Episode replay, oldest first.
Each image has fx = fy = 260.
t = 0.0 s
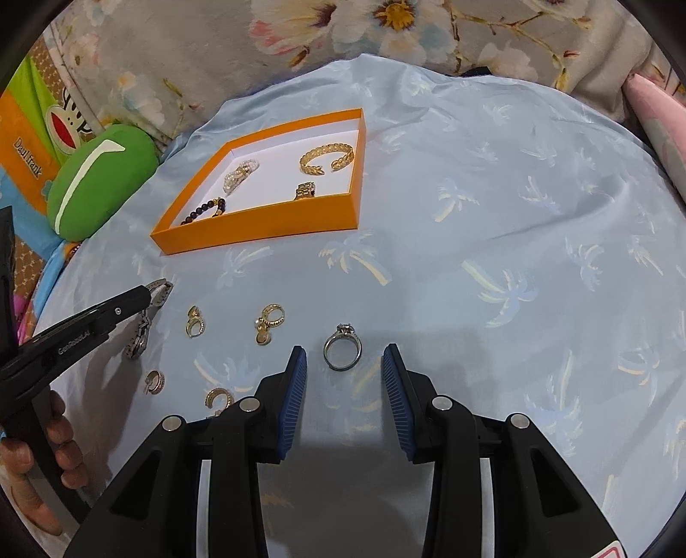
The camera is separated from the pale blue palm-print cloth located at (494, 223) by seventeen centimetres.
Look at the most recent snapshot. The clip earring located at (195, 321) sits seventeen centimetres from the camera.
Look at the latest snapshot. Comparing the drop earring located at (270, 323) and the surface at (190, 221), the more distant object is the surface at (190, 221).
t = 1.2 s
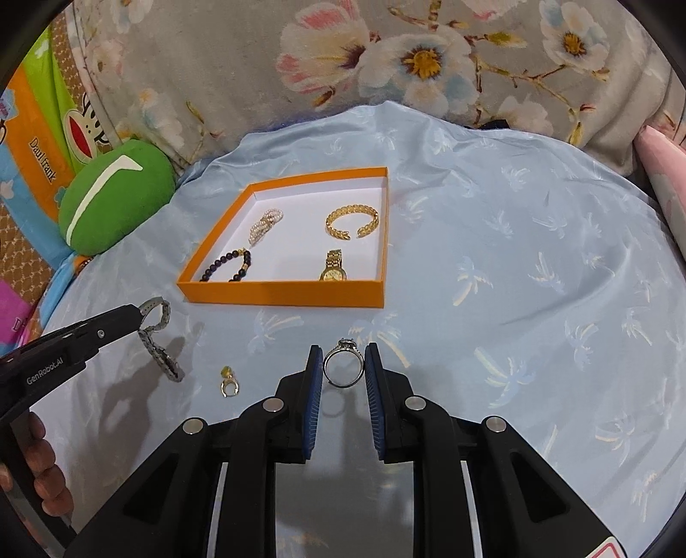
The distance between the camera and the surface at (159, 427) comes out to sixteen centimetres.
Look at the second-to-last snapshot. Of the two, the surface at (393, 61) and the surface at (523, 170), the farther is the surface at (393, 61).
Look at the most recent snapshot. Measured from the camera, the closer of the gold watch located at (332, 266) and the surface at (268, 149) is the gold watch located at (332, 266).
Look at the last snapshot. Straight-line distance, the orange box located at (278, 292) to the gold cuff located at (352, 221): thirteen centimetres.
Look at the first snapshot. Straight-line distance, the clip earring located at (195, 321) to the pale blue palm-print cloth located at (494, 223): twenty-three centimetres.
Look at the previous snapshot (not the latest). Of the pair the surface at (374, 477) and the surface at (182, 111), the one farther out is the surface at (182, 111).
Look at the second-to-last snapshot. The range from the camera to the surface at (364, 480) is nine centimetres.
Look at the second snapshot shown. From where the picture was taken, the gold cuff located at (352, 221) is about thirty centimetres away.
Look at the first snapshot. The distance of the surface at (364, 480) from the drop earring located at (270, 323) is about ten centimetres.
